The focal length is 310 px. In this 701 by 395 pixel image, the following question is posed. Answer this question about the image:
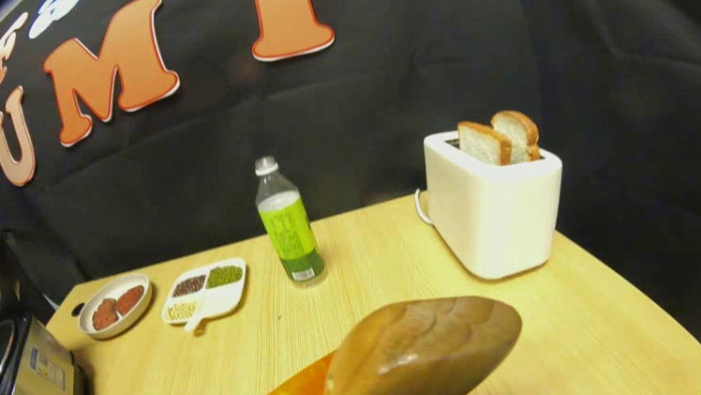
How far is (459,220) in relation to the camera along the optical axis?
14.07 inches

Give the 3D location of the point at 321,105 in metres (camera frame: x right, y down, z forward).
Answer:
(-0.058, -0.211, 0.581)

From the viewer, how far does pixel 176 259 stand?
61.5cm

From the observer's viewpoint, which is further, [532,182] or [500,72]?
[500,72]

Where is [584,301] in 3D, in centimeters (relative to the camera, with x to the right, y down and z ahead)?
(27.7, 13.2, 25.4)

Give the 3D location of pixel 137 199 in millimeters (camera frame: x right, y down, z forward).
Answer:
(-495, -7, 571)

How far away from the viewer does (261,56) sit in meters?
0.518

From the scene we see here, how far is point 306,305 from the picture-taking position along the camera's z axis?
38.5cm

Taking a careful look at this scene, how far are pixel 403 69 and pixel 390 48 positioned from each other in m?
0.061

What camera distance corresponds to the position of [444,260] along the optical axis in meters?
0.411

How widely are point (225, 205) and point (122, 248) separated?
336 millimetres

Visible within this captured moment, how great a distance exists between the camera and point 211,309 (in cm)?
39.8

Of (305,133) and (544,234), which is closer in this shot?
(544,234)

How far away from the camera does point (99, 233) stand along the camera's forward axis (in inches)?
22.41

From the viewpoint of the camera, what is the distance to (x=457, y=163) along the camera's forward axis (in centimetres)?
32.9

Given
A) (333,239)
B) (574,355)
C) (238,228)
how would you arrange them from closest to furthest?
(574,355) → (333,239) → (238,228)

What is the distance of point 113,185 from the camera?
541 millimetres

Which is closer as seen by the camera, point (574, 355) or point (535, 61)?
point (574, 355)

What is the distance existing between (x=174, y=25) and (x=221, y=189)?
1.417ft

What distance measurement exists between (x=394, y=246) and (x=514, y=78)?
0.566 m

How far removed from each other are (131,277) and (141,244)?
0.116 meters

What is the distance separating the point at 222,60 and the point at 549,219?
63.0 cm

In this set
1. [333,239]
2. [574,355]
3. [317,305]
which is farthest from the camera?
[333,239]
